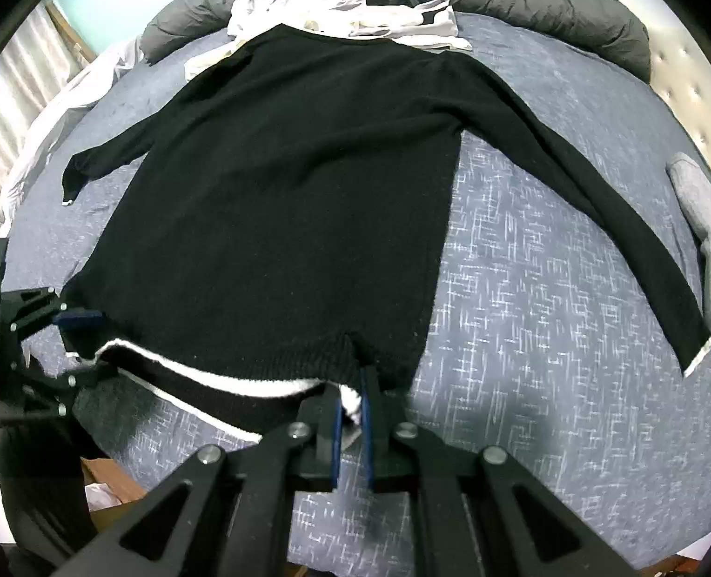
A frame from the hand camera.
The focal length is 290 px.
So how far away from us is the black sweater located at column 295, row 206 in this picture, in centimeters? It's 23.1 cm away.
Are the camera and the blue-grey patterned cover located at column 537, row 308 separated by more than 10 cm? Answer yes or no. yes
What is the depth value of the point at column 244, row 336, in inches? I'd say 7.7 in.
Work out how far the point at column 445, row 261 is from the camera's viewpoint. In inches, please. Close to 8.4 in.
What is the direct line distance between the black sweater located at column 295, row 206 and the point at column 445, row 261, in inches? Roughly 5.1 in in a straight line.
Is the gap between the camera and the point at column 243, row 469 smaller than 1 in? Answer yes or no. no
